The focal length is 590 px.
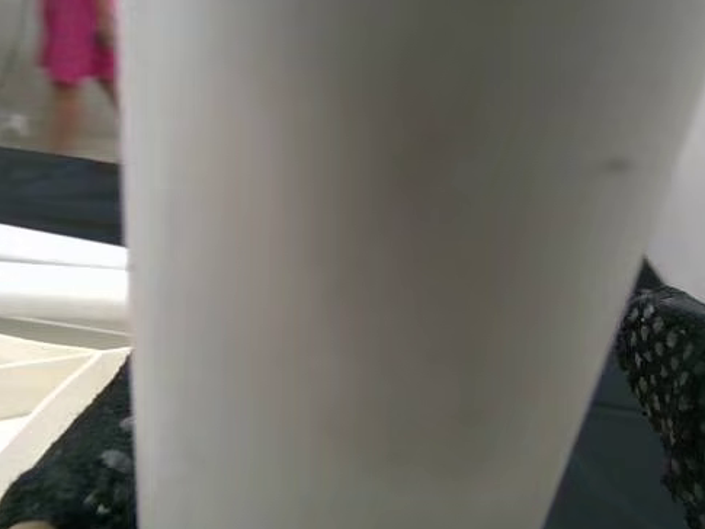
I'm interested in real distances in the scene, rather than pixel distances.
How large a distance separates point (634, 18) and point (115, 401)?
6.6 centimetres

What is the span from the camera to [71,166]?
82.4 centimetres

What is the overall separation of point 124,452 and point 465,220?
0.044 metres

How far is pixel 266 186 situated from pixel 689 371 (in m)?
0.060

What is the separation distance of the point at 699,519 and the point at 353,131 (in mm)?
66

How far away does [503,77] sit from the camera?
42 mm

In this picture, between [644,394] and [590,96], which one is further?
[644,394]

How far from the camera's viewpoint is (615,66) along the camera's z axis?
0.044m

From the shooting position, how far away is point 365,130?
44mm

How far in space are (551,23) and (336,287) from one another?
0.084ft

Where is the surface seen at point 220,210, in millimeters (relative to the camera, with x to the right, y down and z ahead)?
(-12, -5, 53)

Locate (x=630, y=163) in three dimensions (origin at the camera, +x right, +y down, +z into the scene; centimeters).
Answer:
(2.3, -0.8, 4.8)

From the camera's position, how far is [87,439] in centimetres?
6.5

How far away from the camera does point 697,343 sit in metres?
0.073

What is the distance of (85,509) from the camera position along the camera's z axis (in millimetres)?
59

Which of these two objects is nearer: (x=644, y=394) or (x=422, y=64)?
(x=422, y=64)

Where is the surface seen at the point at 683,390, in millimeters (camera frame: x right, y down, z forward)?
(44, 17, 75)

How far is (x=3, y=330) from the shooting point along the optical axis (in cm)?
37.0

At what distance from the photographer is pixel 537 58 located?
42 mm
